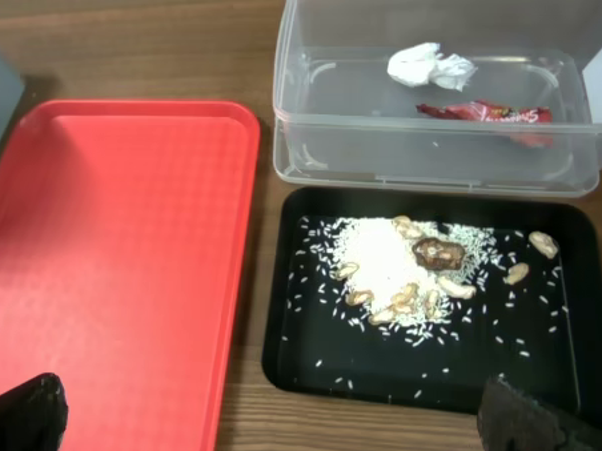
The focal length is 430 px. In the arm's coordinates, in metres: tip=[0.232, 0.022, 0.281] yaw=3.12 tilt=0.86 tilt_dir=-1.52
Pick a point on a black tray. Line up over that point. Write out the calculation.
Black tray: at (566, 373)
Where the gripper would land: (300, 426)
Offset right in the image ≈ 0.220 m
Offset up in the image ≈ 0.042 m
Image right, in the arm's axes = (cos(yaw), sin(yaw)) = (cos(3.12), sin(3.12)) = (-1.000, 0.022)
Image up, in the arm's axes = (-sin(yaw), cos(yaw)) = (-0.022, -1.000)
Move = offset right * image right + offset up * image up = 0.220 * (-1.000, 0.022) + 0.042 * (-0.022, -1.000) = (-0.221, -0.037) m
Goal = tip + move = (0.232, 0.022) + (-0.221, -0.037) = (0.011, -0.015) m
Length of the move = sqrt((-0.221)^2 + (-0.037)^2) = 0.224 m
Lined up already (within 0.02 m)? 0.224 >= 0.02, so no
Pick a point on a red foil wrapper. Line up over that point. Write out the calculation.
Red foil wrapper: at (478, 111)
Where the gripper would land: (300, 426)
Offset right in the image ≈ 0.191 m
Offset up in the image ≈ 0.301 m
Image right, in the arm's axes = (cos(yaw), sin(yaw)) = (cos(3.12), sin(3.12)) = (-1.000, 0.022)
Image up, in the arm's axes = (-sin(yaw), cos(yaw)) = (-0.022, -1.000)
Move = offset right * image right + offset up * image up = 0.191 * (-1.000, 0.022) + 0.301 * (-0.022, -1.000) = (-0.198, -0.297) m
Goal = tip + move = (0.232, 0.022) + (-0.198, -0.297) = (0.034, -0.275) m
Length of the move = sqrt((-0.198)^2 + (-0.297)^2) = 0.357 m
Lined up already (within 0.02 m)? 0.357 >= 0.02, so no
